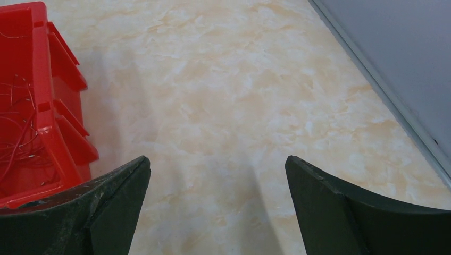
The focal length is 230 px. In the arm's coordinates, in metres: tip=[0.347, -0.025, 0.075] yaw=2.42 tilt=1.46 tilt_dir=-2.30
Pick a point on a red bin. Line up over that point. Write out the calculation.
Red bin: pixel (47, 69)
Going straight down, the gripper lands at: (218, 191)
Error right in the image ~ -0.126 m
Error up in the image ~ 0.063 m
Image right, in the arm's axes = (cos(yaw), sin(yaw)) = (cos(2.42), sin(2.42)) = (-0.751, 0.661)
Image up, in the arm's axes = (-sin(yaw), cos(yaw)) = (-0.661, -0.751)
Move = error right * image right + error up * image up = -0.126 * (-0.751, 0.661) + 0.063 * (-0.661, -0.751) = (0.053, -0.131) m
New position = tip + move = (0.347, -0.025) + (0.053, -0.131) = (0.400, -0.156) m
Distance to move = sqrt(0.053**2 + (-0.131)**2) = 0.141 m
Lined up before moving (within 0.02 m)? 0.141 >= 0.02, so no
